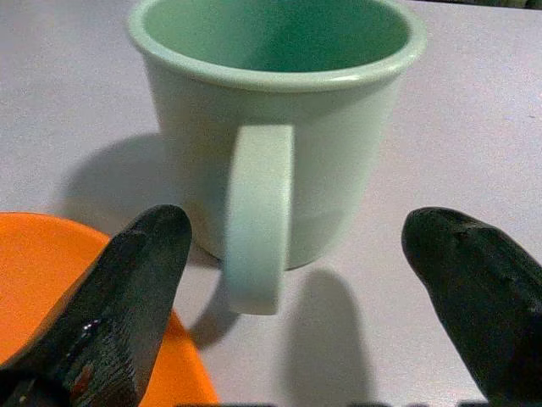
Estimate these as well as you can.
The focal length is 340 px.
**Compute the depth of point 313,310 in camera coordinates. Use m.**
It's roughly 0.126 m from the lens.

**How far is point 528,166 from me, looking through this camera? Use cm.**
Depth: 19.0 cm.

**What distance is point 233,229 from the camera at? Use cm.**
Estimated at 7.1 cm.

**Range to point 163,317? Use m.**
0.080 m, roughly.

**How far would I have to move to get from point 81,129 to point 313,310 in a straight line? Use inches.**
About 6.4 in apart.

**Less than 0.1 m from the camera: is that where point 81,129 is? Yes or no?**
No

